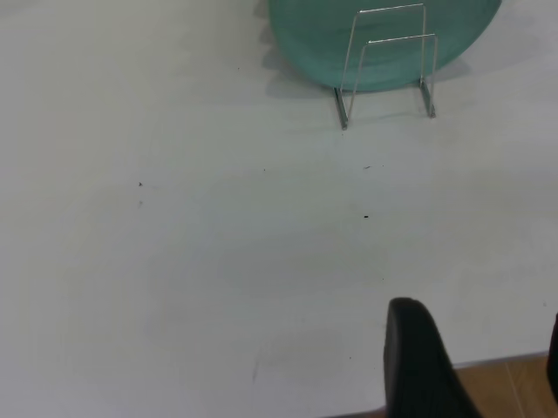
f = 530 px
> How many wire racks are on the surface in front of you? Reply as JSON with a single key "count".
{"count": 1}
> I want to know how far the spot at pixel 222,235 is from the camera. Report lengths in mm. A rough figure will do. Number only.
472
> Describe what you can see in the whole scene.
A mostly bare white tabletop with a few small dark marks fills most of the view. Near the top edge, a thin wire rack with dark feet stands in front of a rounded teal object that is partly out of frame. Dark gripper fingers show at the lower right, over a strip of wood-coloured floor beyond the table's edge.
